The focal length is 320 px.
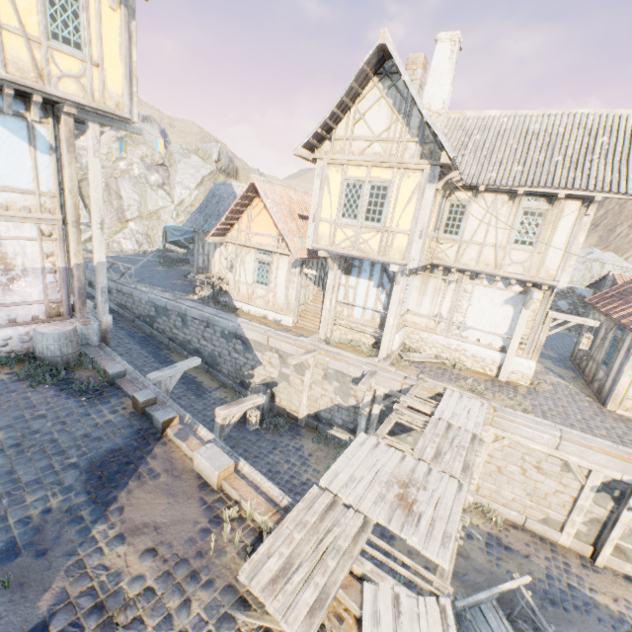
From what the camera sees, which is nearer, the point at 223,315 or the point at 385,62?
the point at 385,62

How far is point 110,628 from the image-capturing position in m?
3.80

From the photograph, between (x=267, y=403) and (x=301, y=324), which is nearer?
(x=267, y=403)

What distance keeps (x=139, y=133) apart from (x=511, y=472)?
15682mm

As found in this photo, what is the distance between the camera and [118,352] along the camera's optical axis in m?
15.0

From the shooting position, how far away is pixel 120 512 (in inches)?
204

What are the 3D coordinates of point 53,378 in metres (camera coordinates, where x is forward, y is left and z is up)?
(8.41, 6.98, -1.67)

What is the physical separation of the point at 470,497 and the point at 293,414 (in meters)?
8.29

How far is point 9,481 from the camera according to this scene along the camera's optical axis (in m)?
5.43

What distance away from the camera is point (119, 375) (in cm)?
857

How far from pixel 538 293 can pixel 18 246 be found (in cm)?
1547

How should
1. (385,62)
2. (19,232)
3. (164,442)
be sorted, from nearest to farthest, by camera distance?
(164,442)
(19,232)
(385,62)

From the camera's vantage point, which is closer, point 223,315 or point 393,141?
point 393,141

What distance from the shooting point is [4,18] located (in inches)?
268

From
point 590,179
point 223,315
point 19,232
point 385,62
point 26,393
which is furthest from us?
point 223,315

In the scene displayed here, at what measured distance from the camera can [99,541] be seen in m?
4.71

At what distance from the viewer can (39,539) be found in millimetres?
4621

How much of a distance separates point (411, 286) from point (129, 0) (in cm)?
1266

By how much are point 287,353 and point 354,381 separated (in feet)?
9.95

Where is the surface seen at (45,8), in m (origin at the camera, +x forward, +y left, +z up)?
(7.22, 6.17, 7.03)

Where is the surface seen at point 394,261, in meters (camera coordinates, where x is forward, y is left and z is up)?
(10.37, -2.58, 1.80)

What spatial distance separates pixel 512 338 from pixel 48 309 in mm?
15662

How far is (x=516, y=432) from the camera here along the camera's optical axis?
959 cm
